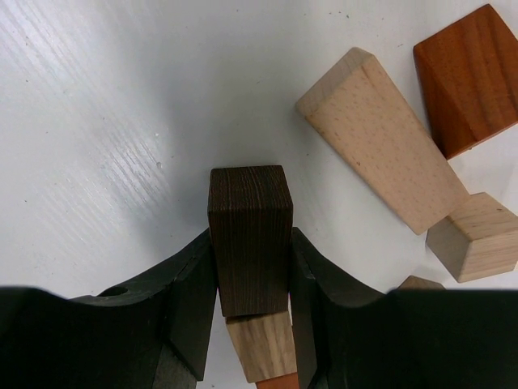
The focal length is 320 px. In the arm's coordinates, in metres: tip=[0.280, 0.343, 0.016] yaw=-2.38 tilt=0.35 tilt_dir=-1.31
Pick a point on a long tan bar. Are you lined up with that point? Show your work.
Long tan bar: pixel (380, 149)
Where the gripper would land: (253, 233)
Offset right in the image ≈ 0.048 m
Offset up in the image ≈ 0.044 m
Image right, in the arm's axes = (cos(yaw), sin(yaw)) = (cos(-2.38), sin(-2.38)) = (-0.724, -0.690)
Image up, in the arm's axes = (-sin(yaw), cos(yaw)) = (0.690, -0.724)
Move = offset right * image right + offset up * image up = 0.048 * (-0.724, -0.690) + 0.044 * (0.690, -0.724) = (-0.004, -0.065) m
New position = tip + move = (0.280, 0.343) + (-0.004, -0.065) = (0.276, 0.278) m
Distance to move = sqrt((-0.004)^2 + (-0.065)^2) = 0.065 m
Lined up (within 0.02 m)? 0.065 >= 0.02, so no
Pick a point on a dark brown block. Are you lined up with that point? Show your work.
Dark brown block: pixel (249, 235)
Where the gripper would land: (253, 233)
Offset right in the image ≈ -0.005 m
Offset up in the image ≈ 0.021 m
Image right, in the arm's axes = (cos(yaw), sin(yaw)) = (cos(-2.38), sin(-2.38)) = (-0.724, -0.690)
Image up, in the arm's axes = (-sin(yaw), cos(yaw)) = (0.690, -0.724)
Move = offset right * image right + offset up * image up = -0.005 * (-0.724, -0.690) + 0.021 * (0.690, -0.724) = (0.018, -0.012) m
New position = tip + move = (0.280, 0.343) + (0.018, -0.012) = (0.298, 0.331) m
Distance to move = sqrt(0.018^2 + (-0.012)^2) = 0.022 m
Lined up (within 0.02 m)? 0.022 >= 0.02, so no
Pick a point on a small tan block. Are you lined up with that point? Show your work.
Small tan block: pixel (473, 235)
Where the gripper would land: (253, 233)
Offset right in the image ≈ 0.097 m
Offset up in the image ≈ 0.003 m
Image right, in the arm's axes = (cos(yaw), sin(yaw)) = (cos(-2.38), sin(-2.38)) = (-0.724, -0.690)
Image up, in the arm's axes = (-sin(yaw), cos(yaw)) = (0.690, -0.724)
Move = offset right * image right + offset up * image up = 0.097 * (-0.724, -0.690) + 0.003 * (0.690, -0.724) = (-0.068, -0.069) m
New position = tip + move = (0.280, 0.343) + (-0.068, -0.069) = (0.212, 0.274) m
Distance to move = sqrt((-0.068)^2 + (-0.069)^2) = 0.097 m
Lined up (within 0.02 m)? 0.097 >= 0.02, so no
